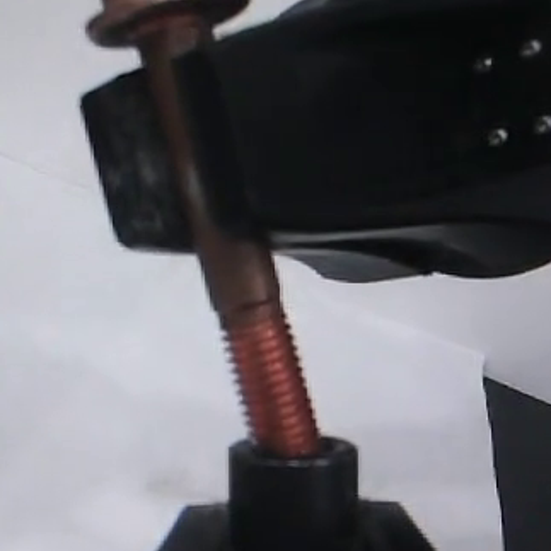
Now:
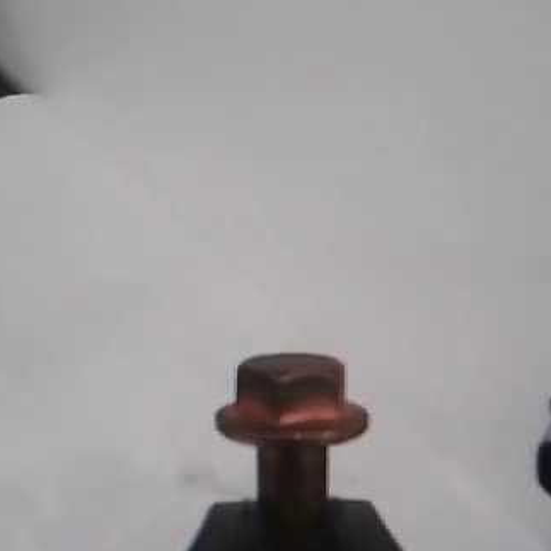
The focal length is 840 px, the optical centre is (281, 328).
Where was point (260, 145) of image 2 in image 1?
[72, 73]
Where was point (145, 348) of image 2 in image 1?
[15, 296]
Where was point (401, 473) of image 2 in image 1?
[308, 336]
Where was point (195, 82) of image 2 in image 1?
out of view
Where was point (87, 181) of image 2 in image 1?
out of view
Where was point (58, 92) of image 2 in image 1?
out of view
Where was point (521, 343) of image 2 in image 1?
hidden
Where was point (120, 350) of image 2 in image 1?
out of view
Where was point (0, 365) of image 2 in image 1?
out of view
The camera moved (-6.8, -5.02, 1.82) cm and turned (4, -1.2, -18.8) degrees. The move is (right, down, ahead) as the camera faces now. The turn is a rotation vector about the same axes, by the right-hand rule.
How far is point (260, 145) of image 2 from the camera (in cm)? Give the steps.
In image 1: (72, 73)
Lens distortion: small
Corrected for the turn = (72, 73) rotated by (-4, 1.2, 18.8) degrees = (176, 87)
Disparity in x = 176 - 260 = -84 px
Pixels from centre = 176 - 281 = -105 px
Depth = (focal length × move right - pixels from centre × move ahead) / disparity = (840 × (-6.8) - (-105) × 1.82) / (-84) = (-5712 - (-191.1)) / (-84) = -5520.9 / (-84) = 65.7 cm
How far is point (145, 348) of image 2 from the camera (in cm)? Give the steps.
In image 1: (15, 296)
Lens distortion: small
Corrected for the turn = (15, 296) rotated by (-4, 1.2, 18.8) degrees = (50, 273)
Disparity in x = 50 - 145 = -95 px
Pixels from centre = 50 - 281 = -231 px
Depth = (focal length × move right - pixels from centre × move ahead) / disparity = (840 × (-6.8) - (-231) × 1.82) / (-95) = (-5712 - (-420.42)) / (-95) = -5291.58 / (-95) = 55.7 cm
